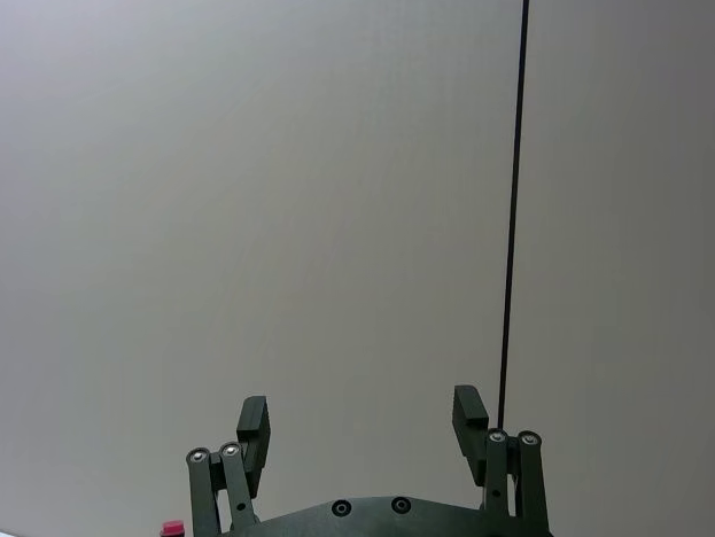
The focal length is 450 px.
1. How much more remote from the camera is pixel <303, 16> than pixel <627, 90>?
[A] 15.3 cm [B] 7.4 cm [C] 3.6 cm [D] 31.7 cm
[B] 7.4 cm
